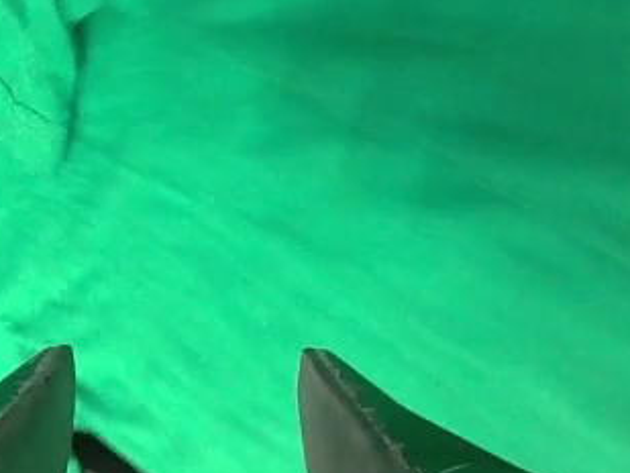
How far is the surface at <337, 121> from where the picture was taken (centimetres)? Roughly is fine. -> approx. 19cm
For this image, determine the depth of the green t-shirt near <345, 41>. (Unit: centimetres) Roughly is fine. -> approx. 18cm
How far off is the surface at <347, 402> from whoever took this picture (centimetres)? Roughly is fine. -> approx. 11cm
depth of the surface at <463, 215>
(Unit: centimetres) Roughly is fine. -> approx. 20cm
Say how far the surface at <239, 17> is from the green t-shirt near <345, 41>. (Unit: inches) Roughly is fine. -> approx. 1in
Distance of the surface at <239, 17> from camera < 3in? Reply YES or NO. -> NO
